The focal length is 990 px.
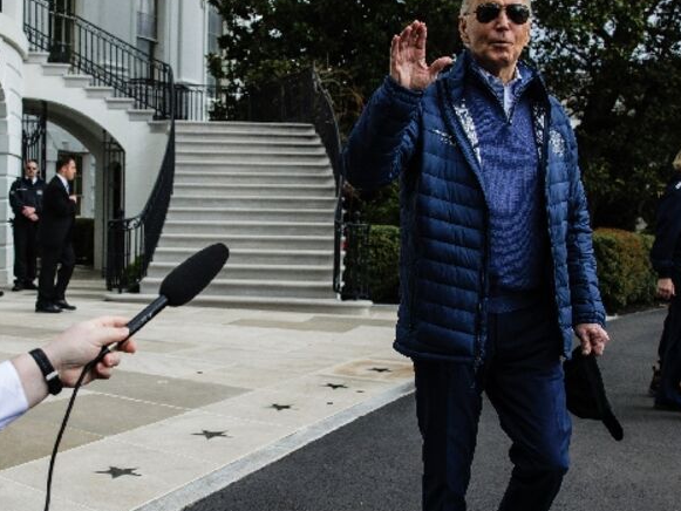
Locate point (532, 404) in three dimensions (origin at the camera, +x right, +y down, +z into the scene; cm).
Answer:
(59, 46, 316)

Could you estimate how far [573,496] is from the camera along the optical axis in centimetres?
508

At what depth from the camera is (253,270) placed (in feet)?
48.4

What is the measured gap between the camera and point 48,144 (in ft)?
77.0

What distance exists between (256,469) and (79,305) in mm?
8654

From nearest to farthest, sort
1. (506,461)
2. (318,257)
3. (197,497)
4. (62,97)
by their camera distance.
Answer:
1. (197,497)
2. (506,461)
3. (318,257)
4. (62,97)

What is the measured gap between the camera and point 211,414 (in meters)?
6.49

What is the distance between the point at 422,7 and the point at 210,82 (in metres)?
10.3

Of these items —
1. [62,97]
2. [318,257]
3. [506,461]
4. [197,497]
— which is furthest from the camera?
[62,97]

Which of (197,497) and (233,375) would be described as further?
(233,375)

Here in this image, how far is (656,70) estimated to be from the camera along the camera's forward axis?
70.1 ft

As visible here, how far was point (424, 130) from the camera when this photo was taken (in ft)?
10.4

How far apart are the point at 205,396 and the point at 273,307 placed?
676 cm

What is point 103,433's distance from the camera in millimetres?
5785

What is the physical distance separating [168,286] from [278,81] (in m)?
17.6

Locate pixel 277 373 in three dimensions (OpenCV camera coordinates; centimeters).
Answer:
(-54, 100, 836)

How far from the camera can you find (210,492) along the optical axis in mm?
4673

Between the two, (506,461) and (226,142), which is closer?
(506,461)

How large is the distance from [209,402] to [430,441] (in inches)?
156

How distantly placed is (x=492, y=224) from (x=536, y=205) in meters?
0.19

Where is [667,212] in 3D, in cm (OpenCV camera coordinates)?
(230, -30, 738)

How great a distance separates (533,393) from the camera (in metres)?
3.17

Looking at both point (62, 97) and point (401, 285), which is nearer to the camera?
point (401, 285)
